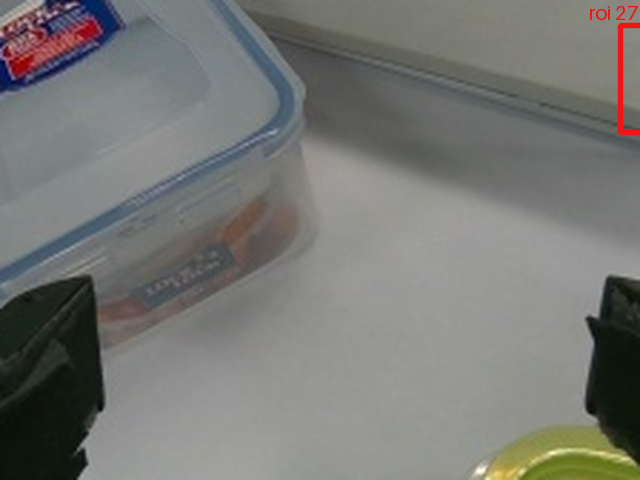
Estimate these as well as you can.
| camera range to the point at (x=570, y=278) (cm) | 21.4 |
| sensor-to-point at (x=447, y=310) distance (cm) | 21.6 |
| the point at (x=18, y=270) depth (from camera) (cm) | 17.1 |
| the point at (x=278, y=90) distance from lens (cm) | 19.3 |
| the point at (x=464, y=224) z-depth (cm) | 23.4 |
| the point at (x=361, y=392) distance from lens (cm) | 20.4 |
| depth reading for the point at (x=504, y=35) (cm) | 26.5 |
